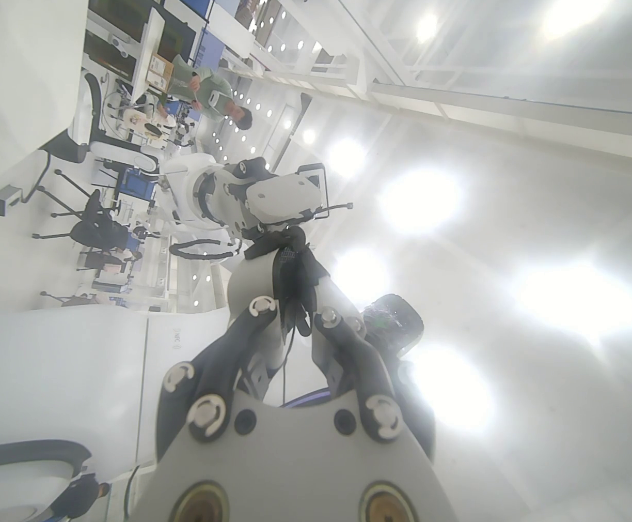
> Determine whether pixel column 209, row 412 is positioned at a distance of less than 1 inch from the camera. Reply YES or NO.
NO
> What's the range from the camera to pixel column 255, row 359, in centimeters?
I'd say 9.3 centimeters.
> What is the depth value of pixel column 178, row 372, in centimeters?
7.6 centimeters, roughly.
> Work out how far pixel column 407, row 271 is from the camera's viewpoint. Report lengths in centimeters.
The depth is 277.0 centimeters.
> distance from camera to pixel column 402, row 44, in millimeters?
Close to 3159 millimeters.
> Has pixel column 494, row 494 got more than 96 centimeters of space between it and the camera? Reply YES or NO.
YES
